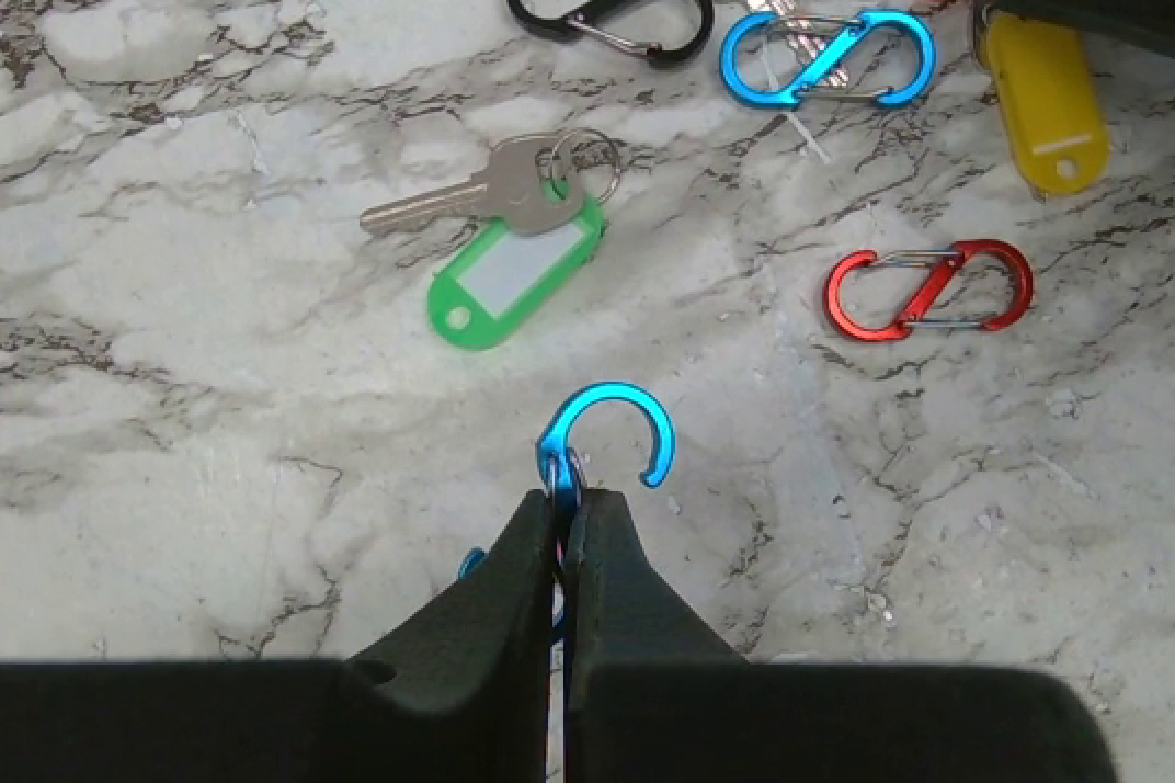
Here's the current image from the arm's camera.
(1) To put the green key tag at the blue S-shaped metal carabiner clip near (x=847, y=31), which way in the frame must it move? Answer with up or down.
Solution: Up.
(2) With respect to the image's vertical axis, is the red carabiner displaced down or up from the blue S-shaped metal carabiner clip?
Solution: Down.
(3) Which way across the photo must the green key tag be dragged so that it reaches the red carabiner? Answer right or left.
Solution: Right.
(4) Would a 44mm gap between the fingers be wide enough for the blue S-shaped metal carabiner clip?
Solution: Yes.
